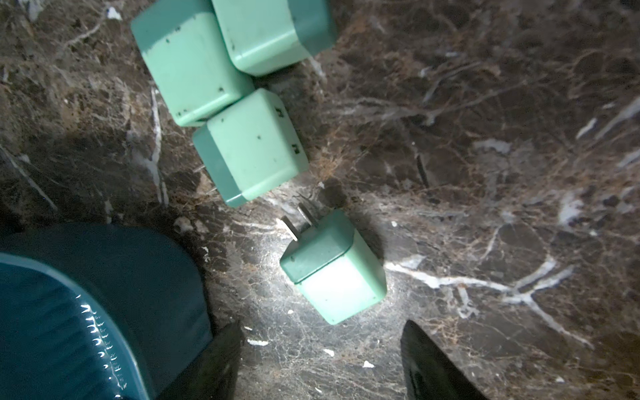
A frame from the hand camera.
> Distance of pixel 339,195 from the lens? In millimeters, please.
131mm
> What is the true 3D distance from pixel 346,47 to pixel 339,195? In millimeters, please.
70mm
> Guess how far pixel 346,47 is from the lens. In millimeters, please.
110mm
